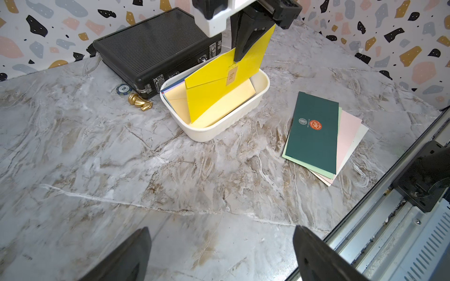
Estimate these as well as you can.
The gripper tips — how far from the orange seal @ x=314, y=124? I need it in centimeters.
40.1 centimeters
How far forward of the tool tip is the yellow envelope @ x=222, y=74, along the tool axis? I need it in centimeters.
25.5 centimeters
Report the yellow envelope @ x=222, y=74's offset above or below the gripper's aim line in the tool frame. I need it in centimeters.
6.7 centimeters up
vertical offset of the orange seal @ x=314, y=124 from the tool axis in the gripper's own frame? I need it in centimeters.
4.7 centimeters down
